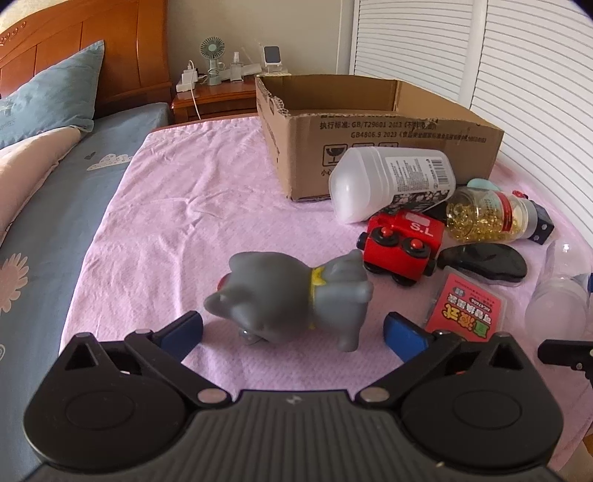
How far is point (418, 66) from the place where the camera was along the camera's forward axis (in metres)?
0.703

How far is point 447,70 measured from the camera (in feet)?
1.946

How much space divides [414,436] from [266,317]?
77 millimetres

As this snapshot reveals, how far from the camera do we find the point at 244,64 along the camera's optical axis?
1.005 m

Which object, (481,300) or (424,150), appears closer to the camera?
(481,300)

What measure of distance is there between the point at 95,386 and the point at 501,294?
23.1 cm

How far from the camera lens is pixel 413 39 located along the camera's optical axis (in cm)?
67.3

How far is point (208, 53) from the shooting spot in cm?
82.3

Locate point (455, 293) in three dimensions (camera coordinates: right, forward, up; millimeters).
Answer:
(103, 151, -28)

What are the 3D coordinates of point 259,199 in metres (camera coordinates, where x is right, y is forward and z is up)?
(-0.028, 0.235, 0.043)

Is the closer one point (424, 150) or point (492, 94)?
point (424, 150)

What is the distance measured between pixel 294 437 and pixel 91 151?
2.580 ft

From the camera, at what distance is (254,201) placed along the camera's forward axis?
23.2 centimetres

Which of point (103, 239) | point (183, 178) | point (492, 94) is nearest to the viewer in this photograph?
point (103, 239)

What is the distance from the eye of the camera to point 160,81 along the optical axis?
0.814 meters

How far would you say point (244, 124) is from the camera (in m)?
0.376

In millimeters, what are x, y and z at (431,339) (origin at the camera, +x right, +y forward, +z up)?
(54, 92, -35)

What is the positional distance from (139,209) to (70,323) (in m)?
0.124

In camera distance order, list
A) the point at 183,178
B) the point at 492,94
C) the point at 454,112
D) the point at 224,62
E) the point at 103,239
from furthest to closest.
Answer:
the point at 224,62, the point at 492,94, the point at 454,112, the point at 183,178, the point at 103,239

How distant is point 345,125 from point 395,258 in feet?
0.339

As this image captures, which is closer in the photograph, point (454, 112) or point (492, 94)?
point (454, 112)

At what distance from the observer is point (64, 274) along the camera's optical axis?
268 mm

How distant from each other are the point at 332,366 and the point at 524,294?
0.165m
